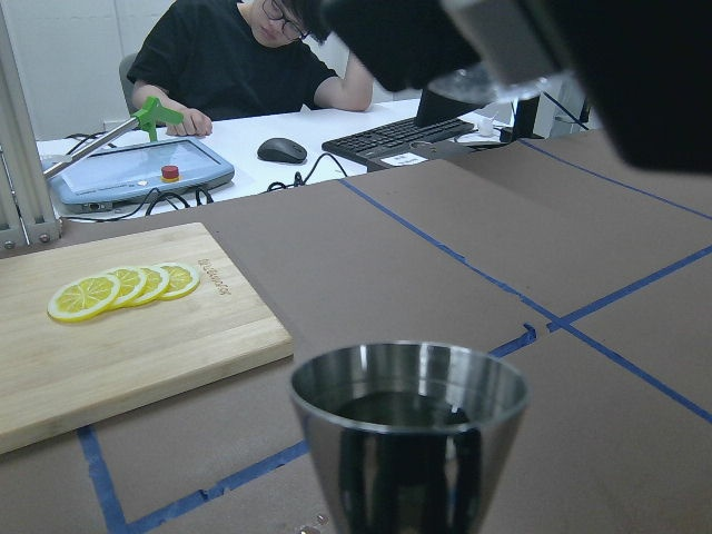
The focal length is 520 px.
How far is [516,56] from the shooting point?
0.07m

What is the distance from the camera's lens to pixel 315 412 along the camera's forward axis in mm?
96

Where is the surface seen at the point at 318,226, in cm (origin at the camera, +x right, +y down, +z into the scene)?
(-4.6, -5.3, 63.2)

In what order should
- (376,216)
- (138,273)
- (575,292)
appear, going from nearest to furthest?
(138,273) → (575,292) → (376,216)

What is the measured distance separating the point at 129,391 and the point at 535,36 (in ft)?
1.19

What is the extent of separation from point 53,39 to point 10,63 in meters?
1.95

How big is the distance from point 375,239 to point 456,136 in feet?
2.66

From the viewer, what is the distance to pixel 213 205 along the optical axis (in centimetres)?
65.9

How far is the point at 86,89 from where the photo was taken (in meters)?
2.19

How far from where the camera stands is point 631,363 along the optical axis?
0.44 meters

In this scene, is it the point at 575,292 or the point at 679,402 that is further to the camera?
the point at 575,292

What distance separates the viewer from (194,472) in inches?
12.89

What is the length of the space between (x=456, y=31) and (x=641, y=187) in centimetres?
85.0

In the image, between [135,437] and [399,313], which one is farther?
[399,313]

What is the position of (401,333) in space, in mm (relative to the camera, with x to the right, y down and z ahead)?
(40, 57, 462)

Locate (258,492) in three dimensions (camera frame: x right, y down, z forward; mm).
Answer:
(-60, 137, 318)

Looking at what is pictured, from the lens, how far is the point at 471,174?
2.686 feet

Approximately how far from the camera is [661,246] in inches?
25.20

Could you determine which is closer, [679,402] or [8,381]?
[8,381]

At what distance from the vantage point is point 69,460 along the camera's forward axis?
329mm

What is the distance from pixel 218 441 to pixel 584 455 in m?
0.25

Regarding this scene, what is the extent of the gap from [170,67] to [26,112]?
987 millimetres

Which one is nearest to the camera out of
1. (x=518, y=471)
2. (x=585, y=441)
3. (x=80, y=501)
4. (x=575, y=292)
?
(x=80, y=501)
